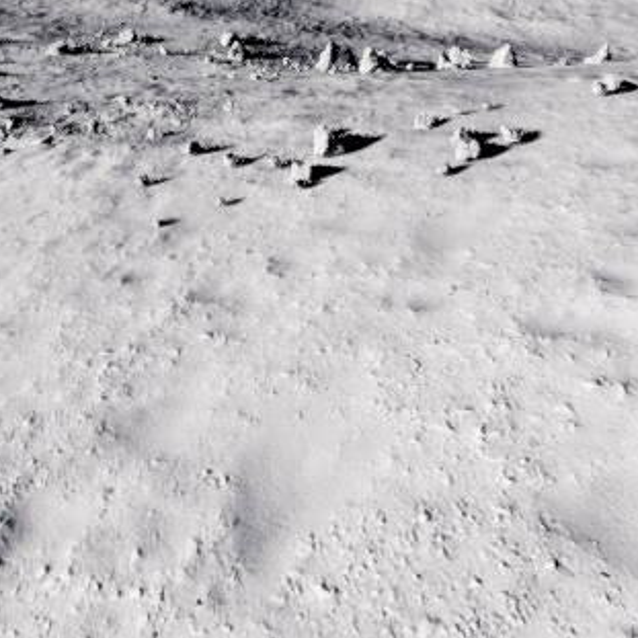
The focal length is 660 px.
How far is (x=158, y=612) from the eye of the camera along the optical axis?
505cm

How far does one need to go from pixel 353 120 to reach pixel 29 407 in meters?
9.50

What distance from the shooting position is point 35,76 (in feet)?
112

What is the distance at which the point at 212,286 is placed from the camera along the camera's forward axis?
8577 mm

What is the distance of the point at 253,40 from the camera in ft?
165

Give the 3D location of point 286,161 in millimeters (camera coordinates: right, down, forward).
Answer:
(-613, -3085, 12507)

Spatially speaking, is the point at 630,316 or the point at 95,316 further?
the point at 95,316

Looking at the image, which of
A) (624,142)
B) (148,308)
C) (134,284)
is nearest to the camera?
(148,308)

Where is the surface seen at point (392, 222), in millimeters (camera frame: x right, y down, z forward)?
(1061, -1387, 9140)

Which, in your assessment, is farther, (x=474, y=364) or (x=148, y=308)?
(x=148, y=308)

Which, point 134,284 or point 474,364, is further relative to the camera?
point 134,284

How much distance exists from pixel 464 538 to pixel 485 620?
0.60 m

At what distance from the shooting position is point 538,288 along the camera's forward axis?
697cm

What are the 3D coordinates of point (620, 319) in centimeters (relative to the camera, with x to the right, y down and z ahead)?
(296, -1, 622)

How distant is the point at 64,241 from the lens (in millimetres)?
10797

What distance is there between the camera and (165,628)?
4.94 m

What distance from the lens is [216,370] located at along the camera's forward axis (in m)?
7.13

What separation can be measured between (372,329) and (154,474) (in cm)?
250

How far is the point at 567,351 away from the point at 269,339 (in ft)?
10.3

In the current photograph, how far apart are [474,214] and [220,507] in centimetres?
518

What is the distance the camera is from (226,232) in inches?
394

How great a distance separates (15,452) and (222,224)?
4.65 meters

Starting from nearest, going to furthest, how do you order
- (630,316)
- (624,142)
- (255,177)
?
(630,316) < (624,142) < (255,177)
